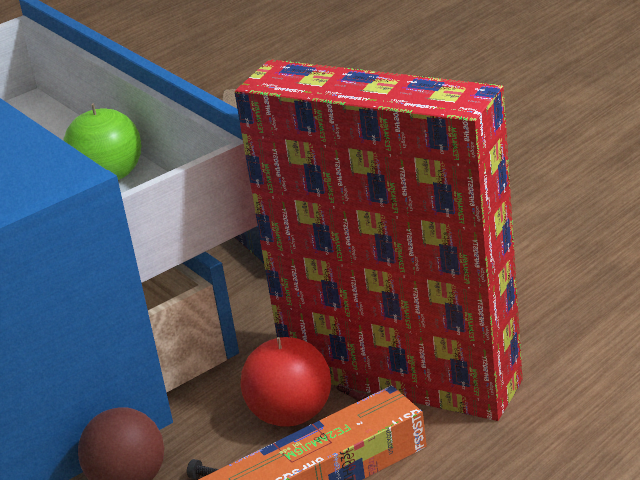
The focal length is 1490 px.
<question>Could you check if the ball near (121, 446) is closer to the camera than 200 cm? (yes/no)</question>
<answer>yes</answer>
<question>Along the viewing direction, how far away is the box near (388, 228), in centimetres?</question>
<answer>112.8 cm</answer>
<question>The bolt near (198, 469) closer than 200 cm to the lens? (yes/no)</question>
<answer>yes</answer>
